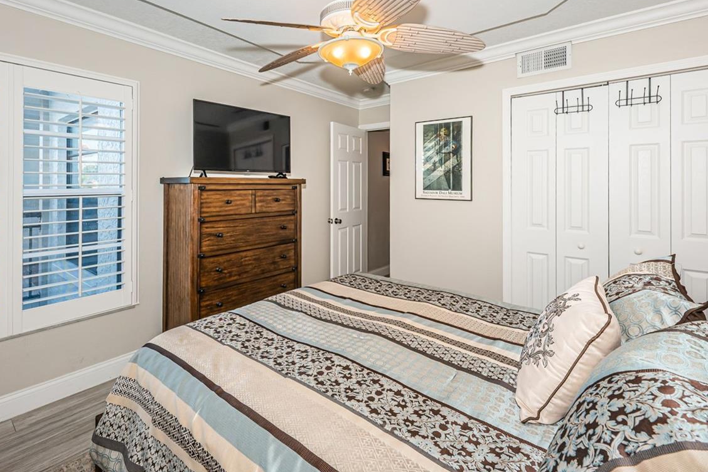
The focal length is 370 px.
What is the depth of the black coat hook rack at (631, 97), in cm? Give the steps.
Endpoints: (614, 103), (662, 97)
True size ≈ 35.6 cm
Size in pixels = √((662 - 614)² + (103 - 97)²) = 48 px
Depth = focal length × true size / size in pixels = 370 × 35.6 / 48 = 274.4 cm
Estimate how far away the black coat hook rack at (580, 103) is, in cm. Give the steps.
Endpoints: (554, 110), (593, 106)
True size ≈ 31.9 cm
Size in pixels = √((593 - 554)² + (110 - 106)²) = 39 px
Depth = focal length × true size / size in pixels = 370 × 31.9 / 39 = 302.6 cm
